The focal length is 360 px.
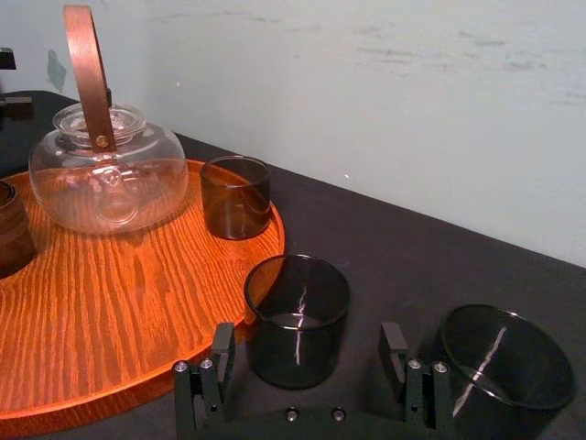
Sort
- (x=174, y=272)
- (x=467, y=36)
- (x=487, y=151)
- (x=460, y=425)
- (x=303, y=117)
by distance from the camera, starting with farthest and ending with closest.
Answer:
(x=303, y=117)
(x=487, y=151)
(x=467, y=36)
(x=174, y=272)
(x=460, y=425)

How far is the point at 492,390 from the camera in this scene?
226 millimetres

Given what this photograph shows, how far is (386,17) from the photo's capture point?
35.4 cm

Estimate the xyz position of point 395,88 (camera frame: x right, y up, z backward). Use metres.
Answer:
(0.106, 0.145, -0.378)

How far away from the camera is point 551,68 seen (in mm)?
305

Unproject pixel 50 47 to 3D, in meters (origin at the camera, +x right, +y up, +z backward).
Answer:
(-0.461, 0.337, -0.674)

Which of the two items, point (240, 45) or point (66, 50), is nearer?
point (240, 45)

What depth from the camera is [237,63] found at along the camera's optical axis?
0.469 m

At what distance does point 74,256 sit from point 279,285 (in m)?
0.191

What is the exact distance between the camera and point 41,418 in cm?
18.3

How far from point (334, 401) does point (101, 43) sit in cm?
65.5

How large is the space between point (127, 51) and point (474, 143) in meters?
0.531

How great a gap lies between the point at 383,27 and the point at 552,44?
0.148 metres

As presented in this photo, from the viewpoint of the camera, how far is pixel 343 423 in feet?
0.388

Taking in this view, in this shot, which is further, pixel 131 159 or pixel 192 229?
pixel 192 229

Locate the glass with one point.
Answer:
(297, 312)

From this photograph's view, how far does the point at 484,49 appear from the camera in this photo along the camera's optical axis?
323 millimetres

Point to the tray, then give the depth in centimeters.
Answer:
[110,302], 27.0 centimeters

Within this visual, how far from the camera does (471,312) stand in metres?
0.212
